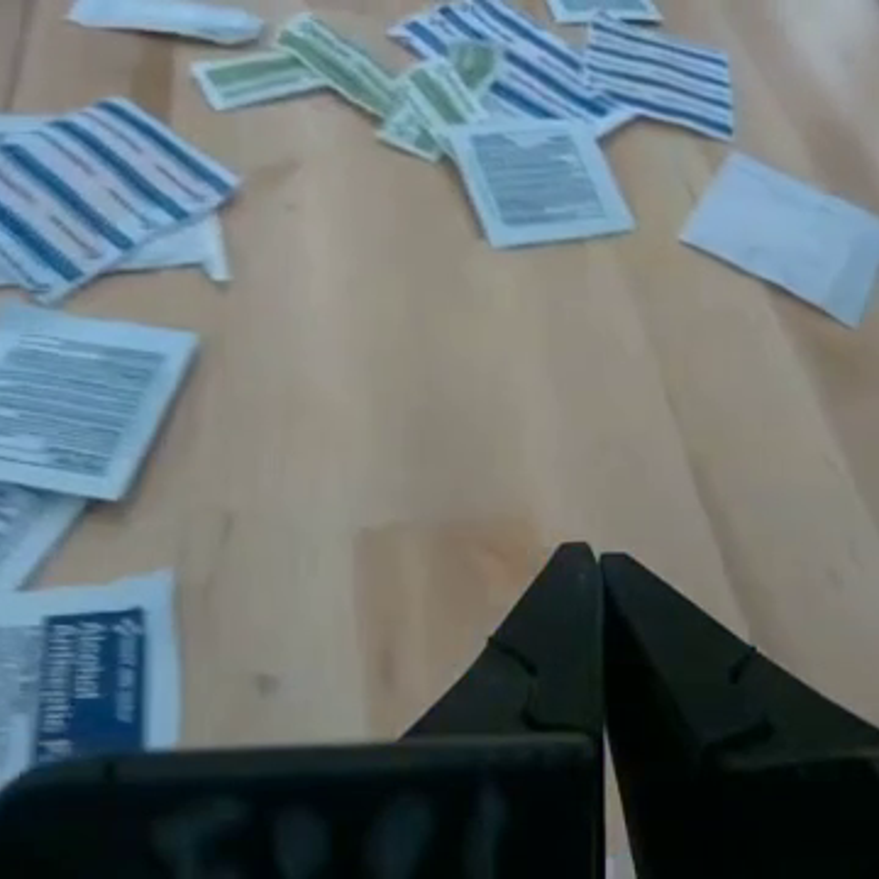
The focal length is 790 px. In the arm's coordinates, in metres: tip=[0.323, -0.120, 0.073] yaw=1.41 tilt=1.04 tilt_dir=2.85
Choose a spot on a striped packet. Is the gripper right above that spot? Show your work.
Striped packet: at (655, 72)
Spot straight below the gripper: (520, 735)
Gap right in the picture ≈ 0.046 m
Gap up in the picture ≈ 0.247 m
Picture right, in the arm's axes = (cos(yaw), sin(yaw)) = (cos(1.41), sin(1.41)) = (0.160, 0.987)
Picture up, in the arm's axes = (-sin(yaw), cos(yaw)) = (-0.987, 0.160)
Move = gap right · picture right + gap up · picture up = 0.046 · (0.160, 0.987) + 0.247 · (-0.987, 0.160) = (-0.236, 0.085) m
Target = tip + move = (0.323, -0.120) + (-0.236, 0.085) = (0.087, -0.035) m
Distance to move = √((-0.236)² + 0.085²) = 0.251 m
Lined up (within 0.02 m)? 0.251 ≥ 0.02, so no
